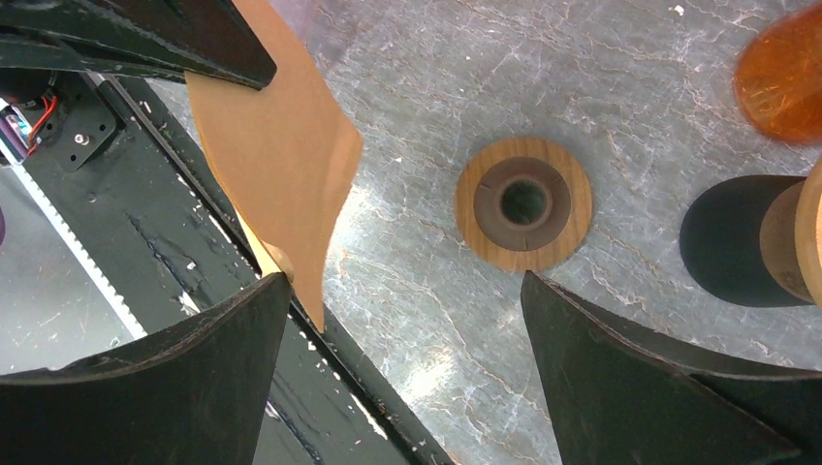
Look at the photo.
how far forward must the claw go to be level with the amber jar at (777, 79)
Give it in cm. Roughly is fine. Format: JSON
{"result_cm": 16}
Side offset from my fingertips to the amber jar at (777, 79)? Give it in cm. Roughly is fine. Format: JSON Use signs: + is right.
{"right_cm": 24}
